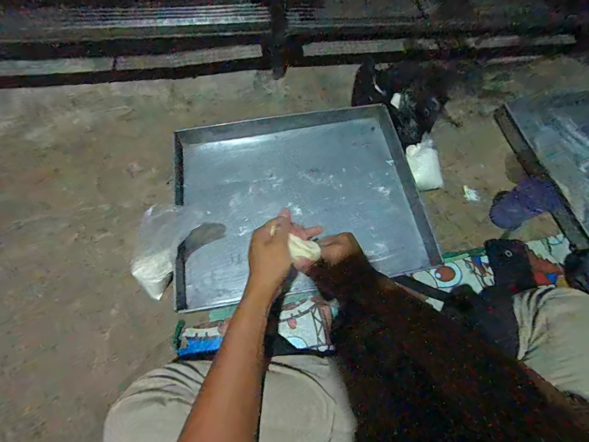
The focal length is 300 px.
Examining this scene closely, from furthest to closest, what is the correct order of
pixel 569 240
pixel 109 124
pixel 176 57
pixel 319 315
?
pixel 176 57 → pixel 109 124 → pixel 569 240 → pixel 319 315

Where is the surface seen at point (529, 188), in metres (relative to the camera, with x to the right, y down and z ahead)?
(0.541, -0.075, 0.682)

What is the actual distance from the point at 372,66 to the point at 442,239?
0.474 m

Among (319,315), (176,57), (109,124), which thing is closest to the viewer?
(319,315)

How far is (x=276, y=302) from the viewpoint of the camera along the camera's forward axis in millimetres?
588

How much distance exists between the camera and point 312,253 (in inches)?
16.79

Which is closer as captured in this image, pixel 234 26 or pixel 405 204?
pixel 405 204

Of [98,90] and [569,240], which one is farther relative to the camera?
[98,90]

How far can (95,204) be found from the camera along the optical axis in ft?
2.258

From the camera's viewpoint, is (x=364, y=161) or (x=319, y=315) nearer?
(x=319, y=315)

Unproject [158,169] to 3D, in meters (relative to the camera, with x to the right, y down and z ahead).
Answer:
(-0.331, -0.124, 0.726)

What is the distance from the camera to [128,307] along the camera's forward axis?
0.608m

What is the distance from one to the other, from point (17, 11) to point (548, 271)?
1377mm

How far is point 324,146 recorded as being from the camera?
2.452 feet

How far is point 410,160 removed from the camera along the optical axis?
2.263ft

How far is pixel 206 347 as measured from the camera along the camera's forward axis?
0.536 metres

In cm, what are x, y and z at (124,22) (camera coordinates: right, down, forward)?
(-46.6, -54.3, 81.6)

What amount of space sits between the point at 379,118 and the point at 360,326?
48.5 centimetres

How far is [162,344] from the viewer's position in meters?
0.605

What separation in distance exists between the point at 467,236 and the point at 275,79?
25.12 inches

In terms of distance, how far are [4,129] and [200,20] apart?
0.579 m

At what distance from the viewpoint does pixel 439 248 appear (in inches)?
24.78

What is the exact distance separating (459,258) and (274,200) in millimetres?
418
